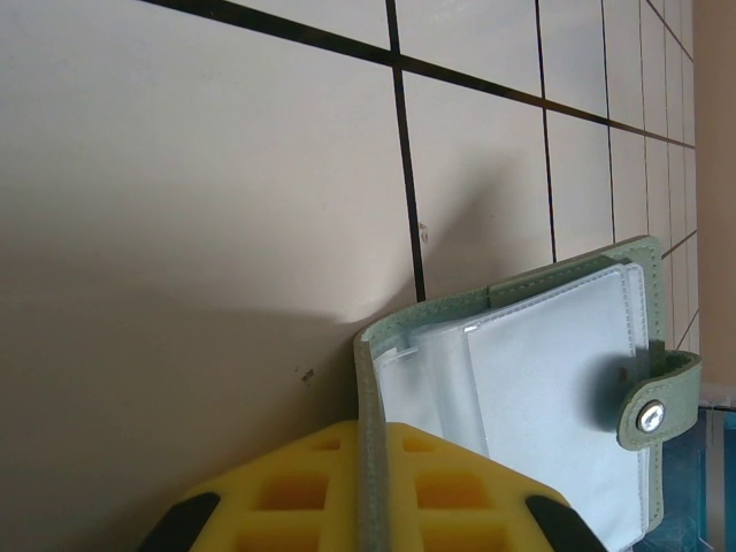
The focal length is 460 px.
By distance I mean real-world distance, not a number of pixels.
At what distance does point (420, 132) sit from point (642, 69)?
0.301m

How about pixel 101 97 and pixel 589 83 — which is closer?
pixel 101 97

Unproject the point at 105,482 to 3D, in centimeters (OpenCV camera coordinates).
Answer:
(-3.7, 2.9, 6.4)

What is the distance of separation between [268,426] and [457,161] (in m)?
0.092

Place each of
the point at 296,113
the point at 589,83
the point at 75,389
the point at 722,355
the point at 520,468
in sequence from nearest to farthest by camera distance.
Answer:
1. the point at 75,389
2. the point at 296,113
3. the point at 520,468
4. the point at 589,83
5. the point at 722,355

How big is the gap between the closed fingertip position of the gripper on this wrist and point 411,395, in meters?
0.017

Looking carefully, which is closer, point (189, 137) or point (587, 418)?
point (189, 137)

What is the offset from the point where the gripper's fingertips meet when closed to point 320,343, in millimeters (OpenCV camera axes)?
(-11, -21, 1)

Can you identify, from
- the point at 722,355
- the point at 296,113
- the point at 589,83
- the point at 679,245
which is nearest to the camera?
the point at 296,113

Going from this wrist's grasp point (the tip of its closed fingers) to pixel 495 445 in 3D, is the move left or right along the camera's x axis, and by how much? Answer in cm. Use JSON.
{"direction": "right", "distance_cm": 3.1}

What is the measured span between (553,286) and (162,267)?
0.305ft

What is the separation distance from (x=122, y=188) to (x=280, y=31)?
1.76 inches

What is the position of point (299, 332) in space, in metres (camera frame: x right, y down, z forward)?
(-0.013, 0.011, 0.091)

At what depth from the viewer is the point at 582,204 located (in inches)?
8.82

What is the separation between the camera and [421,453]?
0.251 ft

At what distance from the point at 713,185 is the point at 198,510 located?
0.716 meters

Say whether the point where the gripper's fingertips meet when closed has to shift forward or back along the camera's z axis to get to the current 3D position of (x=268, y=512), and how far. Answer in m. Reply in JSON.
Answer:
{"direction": "back", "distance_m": 0.034}

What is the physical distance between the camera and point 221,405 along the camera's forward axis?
7.8 cm

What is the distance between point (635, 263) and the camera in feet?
0.413

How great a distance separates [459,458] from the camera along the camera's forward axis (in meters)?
0.074

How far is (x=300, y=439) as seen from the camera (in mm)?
82

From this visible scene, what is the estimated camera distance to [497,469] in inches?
2.81

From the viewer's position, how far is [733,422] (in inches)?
9.93

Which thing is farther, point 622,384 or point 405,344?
point 622,384

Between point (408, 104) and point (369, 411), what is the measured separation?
0.079 metres

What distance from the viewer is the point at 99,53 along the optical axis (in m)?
0.064

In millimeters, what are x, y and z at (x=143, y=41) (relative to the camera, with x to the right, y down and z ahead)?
(-34, -36, 68)
